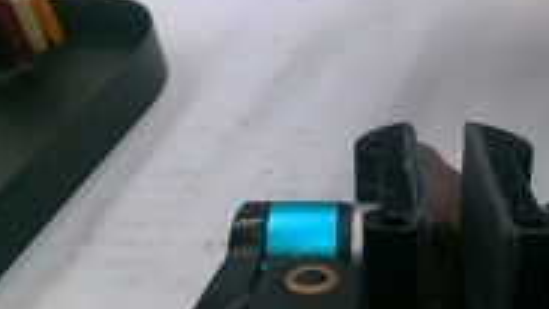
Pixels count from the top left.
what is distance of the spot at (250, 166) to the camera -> Roughly 0.305 m.
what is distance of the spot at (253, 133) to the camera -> Roughly 0.325 m.
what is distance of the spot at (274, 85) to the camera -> Roughly 0.358 m.
